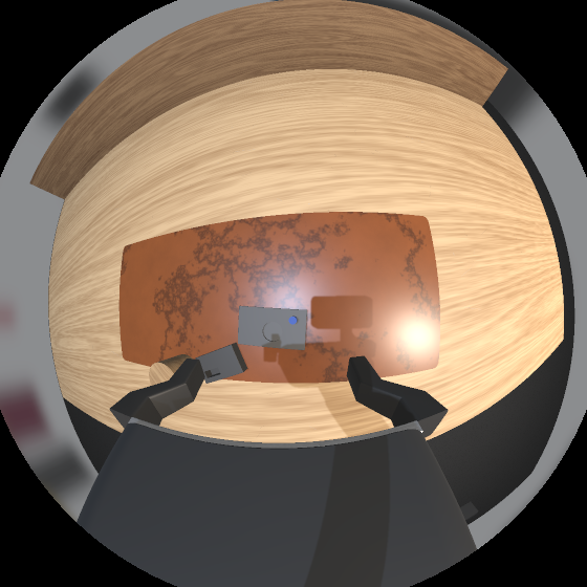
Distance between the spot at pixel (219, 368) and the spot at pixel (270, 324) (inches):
4 inches
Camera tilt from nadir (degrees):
7°
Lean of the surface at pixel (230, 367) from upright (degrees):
90°
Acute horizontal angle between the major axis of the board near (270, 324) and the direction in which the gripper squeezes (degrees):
5°
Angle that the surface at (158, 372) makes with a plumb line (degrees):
90°
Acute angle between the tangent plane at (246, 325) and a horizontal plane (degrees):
0°
